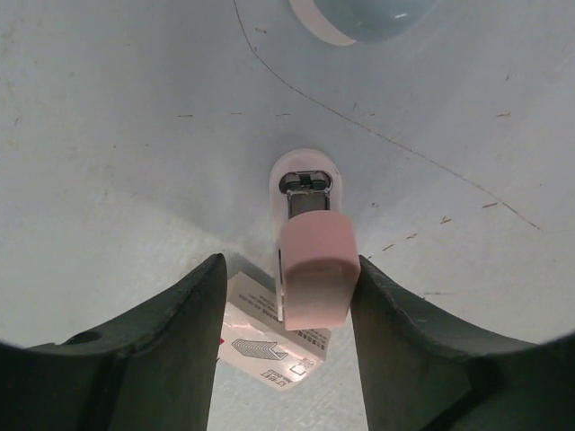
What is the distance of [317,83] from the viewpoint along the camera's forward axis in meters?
0.136

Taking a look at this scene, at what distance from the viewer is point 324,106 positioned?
0.140 m

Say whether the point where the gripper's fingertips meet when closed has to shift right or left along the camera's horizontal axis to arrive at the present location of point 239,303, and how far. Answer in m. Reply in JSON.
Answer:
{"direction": "left", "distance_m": 0.018}

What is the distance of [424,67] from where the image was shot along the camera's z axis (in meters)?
0.136

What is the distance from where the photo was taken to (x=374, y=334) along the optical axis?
0.103m

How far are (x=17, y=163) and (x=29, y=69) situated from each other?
0.115ft

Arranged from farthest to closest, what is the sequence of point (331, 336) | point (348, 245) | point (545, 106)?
point (331, 336), point (545, 106), point (348, 245)

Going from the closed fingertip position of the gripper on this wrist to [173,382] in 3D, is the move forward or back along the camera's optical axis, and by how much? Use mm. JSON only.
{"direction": "back", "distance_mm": 67}

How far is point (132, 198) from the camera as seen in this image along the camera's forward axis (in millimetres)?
150

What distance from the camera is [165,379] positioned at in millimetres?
77

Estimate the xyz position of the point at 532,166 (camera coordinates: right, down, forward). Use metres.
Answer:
(0.099, -0.020, 0.155)

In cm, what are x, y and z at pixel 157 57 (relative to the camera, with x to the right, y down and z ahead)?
(-4.4, -5.3, 12.9)

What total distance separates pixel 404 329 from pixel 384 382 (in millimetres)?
22

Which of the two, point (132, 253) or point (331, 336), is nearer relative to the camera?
point (132, 253)

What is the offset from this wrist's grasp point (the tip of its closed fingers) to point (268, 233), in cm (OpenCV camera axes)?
(-0.8, -1.1, 1.0)

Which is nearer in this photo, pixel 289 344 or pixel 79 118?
pixel 79 118

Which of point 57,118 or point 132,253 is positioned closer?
point 57,118

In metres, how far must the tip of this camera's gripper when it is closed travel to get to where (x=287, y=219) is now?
0.017

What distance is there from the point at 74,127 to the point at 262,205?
7.4 cm

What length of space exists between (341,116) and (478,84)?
0.051 metres

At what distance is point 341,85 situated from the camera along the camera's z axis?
13.7 centimetres

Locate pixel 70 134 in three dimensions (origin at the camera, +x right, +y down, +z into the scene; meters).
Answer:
(-0.078, -0.029, 0.138)

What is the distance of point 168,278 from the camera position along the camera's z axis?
0.546 ft

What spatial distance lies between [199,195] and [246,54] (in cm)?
5.5

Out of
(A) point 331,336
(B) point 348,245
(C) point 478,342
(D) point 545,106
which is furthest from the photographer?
(A) point 331,336

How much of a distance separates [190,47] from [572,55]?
5.33 inches

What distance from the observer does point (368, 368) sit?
110 millimetres
